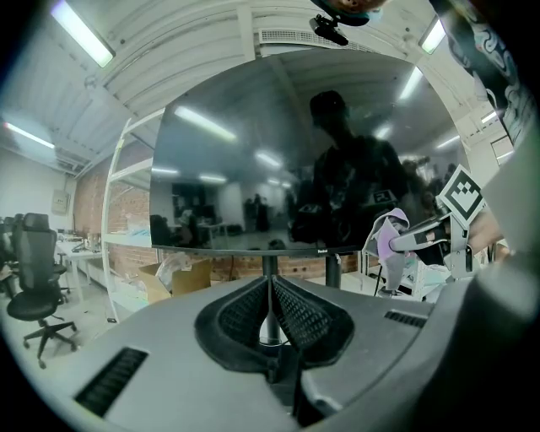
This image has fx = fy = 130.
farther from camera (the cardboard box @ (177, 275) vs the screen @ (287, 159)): cardboard box
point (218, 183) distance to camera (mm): 348
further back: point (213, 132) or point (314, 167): point (213, 132)
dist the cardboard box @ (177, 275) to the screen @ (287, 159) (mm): 705
